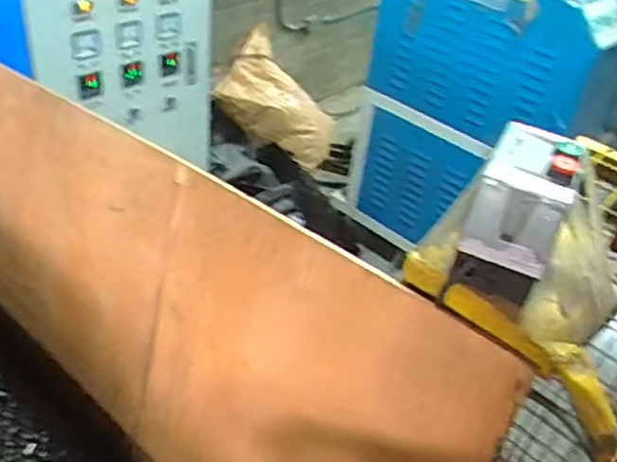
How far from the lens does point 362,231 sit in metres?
2.62

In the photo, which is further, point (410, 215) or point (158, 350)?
point (410, 215)

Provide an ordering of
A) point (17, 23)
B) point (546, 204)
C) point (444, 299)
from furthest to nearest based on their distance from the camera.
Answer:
point (17, 23) > point (444, 299) > point (546, 204)

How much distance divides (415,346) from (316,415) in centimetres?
20.1

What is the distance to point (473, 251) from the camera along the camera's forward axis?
64.4cm

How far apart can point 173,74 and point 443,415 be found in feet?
5.58

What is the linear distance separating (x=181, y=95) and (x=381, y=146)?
72.3 cm

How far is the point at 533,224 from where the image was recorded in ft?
2.01

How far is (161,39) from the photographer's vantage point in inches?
79.21

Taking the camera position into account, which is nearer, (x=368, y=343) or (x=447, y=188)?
(x=368, y=343)

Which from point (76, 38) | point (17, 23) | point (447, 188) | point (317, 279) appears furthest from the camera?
point (447, 188)

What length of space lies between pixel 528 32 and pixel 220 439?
141.1 cm

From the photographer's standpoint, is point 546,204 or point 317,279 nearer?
point 546,204

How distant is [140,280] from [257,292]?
0.22 meters

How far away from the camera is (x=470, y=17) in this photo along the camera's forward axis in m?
1.90

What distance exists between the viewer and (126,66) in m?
1.95

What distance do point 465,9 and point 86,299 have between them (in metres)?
1.40

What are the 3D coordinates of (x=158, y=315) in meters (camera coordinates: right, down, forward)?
(-0.224, 0.127, 0.976)

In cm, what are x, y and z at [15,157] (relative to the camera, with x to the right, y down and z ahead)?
(-48.7, -12.2, 108.4)

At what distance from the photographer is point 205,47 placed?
86.88 inches

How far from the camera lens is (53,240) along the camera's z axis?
107.1 cm

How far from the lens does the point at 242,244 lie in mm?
838

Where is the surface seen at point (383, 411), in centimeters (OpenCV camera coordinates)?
(8.7, 21.0, 75.5)
